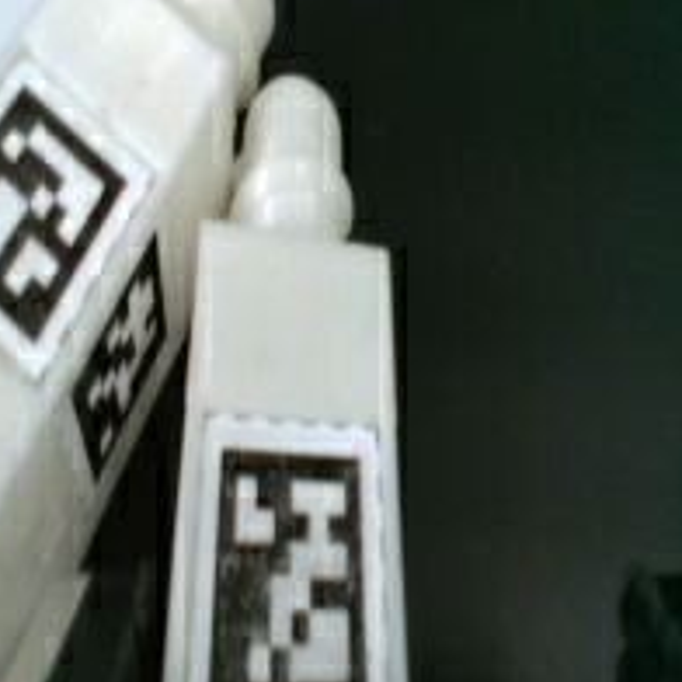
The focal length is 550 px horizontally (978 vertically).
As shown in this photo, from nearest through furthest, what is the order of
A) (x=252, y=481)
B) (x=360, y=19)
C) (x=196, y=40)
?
(x=252, y=481), (x=196, y=40), (x=360, y=19)

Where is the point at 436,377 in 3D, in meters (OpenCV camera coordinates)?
(0.021, 0.005, 0.120)

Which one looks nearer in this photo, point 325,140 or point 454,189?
point 325,140

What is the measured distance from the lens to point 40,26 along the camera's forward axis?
3.51 inches

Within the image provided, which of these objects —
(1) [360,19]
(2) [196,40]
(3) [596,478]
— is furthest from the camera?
(1) [360,19]

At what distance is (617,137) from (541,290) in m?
0.046

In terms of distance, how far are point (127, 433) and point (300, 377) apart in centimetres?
3.3

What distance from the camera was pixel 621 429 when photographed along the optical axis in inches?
4.93

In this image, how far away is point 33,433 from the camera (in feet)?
0.224

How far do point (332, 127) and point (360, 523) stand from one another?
0.170 ft

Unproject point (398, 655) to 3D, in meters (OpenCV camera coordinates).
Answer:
(0.007, 0.022, 0.069)

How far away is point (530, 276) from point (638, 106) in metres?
0.060

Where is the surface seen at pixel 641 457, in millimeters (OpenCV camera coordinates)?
(69, 15, 124)

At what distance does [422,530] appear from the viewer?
0.108 meters

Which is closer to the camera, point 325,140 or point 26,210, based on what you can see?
point 26,210

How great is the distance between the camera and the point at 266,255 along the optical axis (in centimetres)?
8.5

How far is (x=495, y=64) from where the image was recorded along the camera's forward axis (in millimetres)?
156

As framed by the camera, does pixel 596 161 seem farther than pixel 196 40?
Yes

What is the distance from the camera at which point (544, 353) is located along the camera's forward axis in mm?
128

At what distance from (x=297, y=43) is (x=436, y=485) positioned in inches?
2.90

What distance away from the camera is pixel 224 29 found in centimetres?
10.7

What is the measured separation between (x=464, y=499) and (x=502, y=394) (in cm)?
1.8

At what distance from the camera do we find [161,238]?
86 millimetres
